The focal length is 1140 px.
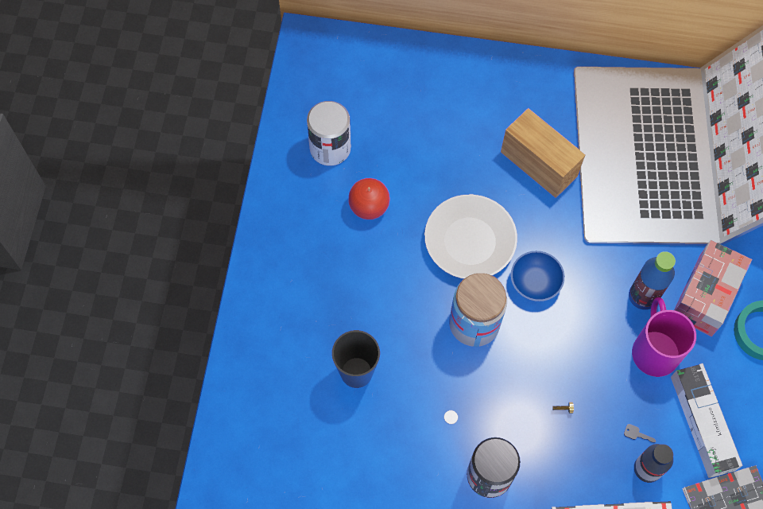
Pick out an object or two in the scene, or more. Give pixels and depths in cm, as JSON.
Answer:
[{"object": "box", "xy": [706, 421], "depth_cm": 183.8}, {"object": "block", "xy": [542, 153], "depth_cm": 197.4}]

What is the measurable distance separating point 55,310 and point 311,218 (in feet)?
3.02

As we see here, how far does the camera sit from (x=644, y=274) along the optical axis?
1856mm

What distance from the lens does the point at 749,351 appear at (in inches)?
75.41

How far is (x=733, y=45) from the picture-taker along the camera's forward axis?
2.06 m

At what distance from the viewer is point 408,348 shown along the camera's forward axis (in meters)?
1.92

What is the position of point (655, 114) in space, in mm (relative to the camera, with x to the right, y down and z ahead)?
(500, -256, 2088)

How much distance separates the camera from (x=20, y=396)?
2573 mm

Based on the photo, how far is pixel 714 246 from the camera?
1925 millimetres

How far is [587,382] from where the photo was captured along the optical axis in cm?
190.3

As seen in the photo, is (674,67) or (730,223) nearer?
(730,223)

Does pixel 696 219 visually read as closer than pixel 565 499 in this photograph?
No

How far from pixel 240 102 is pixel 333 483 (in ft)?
4.28

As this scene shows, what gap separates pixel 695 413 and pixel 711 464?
0.08 meters

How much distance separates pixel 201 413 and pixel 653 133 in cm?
94.4

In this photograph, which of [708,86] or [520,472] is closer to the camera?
[520,472]

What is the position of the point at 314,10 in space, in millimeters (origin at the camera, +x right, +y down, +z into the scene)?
(-128, -465, 2183)

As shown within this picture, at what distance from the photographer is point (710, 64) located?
2102 mm
